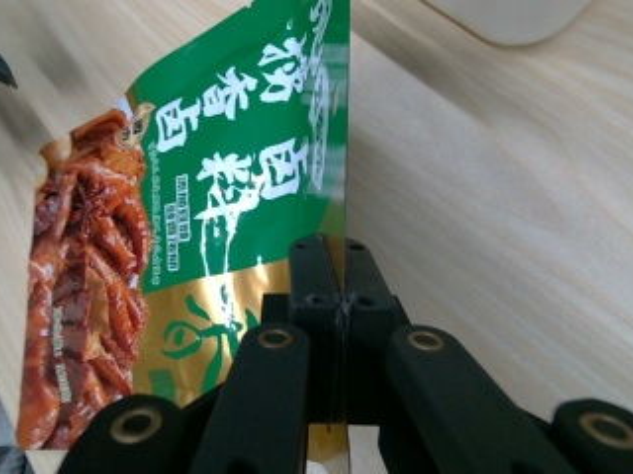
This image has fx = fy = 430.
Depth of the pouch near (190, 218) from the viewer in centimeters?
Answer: about 18.0 cm
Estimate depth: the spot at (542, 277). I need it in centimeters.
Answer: about 16.1 cm
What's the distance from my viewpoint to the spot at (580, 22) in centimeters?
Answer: about 18.0 cm
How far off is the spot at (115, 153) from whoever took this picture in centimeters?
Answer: about 20.4 cm
